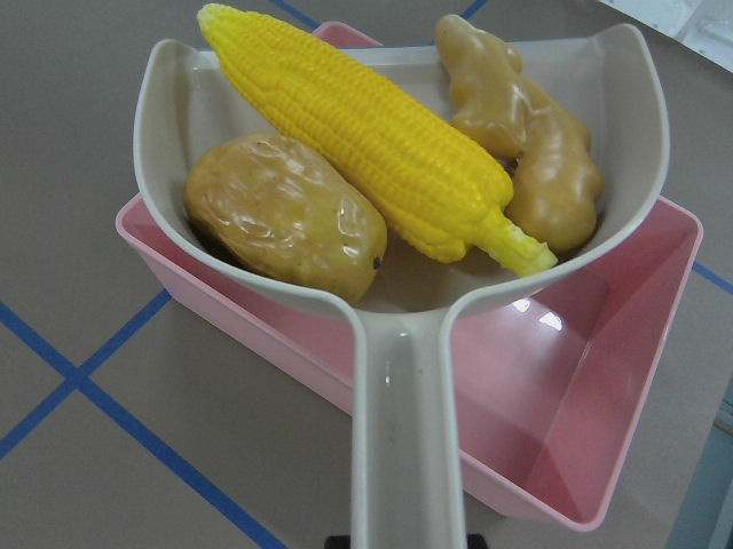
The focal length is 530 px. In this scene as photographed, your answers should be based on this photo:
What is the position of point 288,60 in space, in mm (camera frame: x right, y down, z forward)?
(-31, -87, 212)

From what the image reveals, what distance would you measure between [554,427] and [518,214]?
0.808ft

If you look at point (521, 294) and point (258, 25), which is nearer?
point (521, 294)

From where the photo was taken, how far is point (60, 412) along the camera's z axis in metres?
0.36

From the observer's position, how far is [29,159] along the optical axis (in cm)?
44.0

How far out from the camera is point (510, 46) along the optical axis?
0.23 metres

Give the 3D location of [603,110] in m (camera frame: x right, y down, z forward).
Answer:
(0.104, -0.074, 0.236)

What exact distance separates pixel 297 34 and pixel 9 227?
32.2 cm

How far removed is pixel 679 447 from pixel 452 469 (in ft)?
1.18

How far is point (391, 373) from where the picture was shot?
152 millimetres

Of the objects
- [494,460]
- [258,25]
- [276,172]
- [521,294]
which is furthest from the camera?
[494,460]

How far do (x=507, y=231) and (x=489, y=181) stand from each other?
20mm

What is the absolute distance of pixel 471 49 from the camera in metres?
0.23

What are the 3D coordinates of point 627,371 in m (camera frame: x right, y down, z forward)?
(0.171, 0.062, 0.350)

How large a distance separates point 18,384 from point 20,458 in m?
0.05

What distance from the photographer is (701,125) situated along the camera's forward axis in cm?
57.0

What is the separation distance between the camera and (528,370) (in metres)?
0.42

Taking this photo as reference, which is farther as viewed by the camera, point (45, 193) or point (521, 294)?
point (45, 193)

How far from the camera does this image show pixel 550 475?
0.36 m

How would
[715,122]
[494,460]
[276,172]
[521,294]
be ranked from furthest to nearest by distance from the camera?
[715,122]
[494,460]
[276,172]
[521,294]

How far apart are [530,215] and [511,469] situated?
0.24 m

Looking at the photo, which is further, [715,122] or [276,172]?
[715,122]

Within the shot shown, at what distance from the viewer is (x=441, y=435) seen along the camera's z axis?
14.1cm
